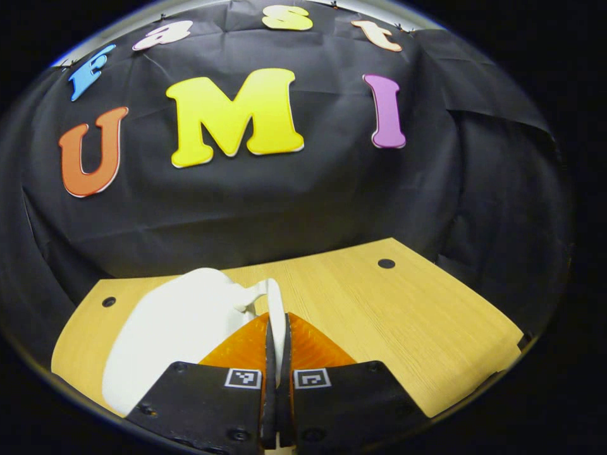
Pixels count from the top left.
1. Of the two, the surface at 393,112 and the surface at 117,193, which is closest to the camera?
The surface at 117,193 is closer.
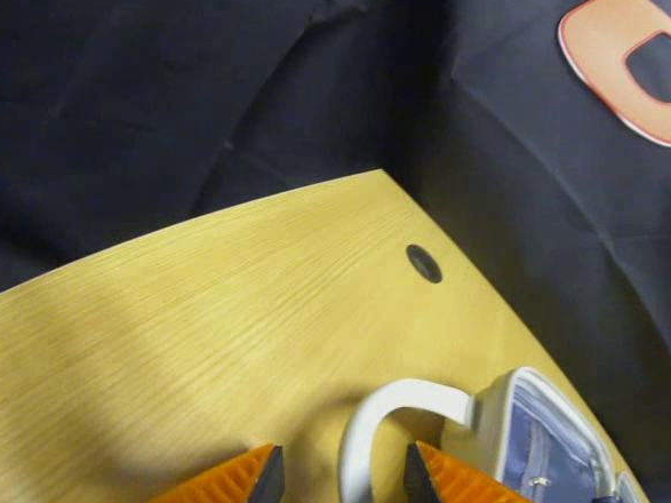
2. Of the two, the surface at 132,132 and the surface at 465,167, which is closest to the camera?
The surface at 132,132 is closer.
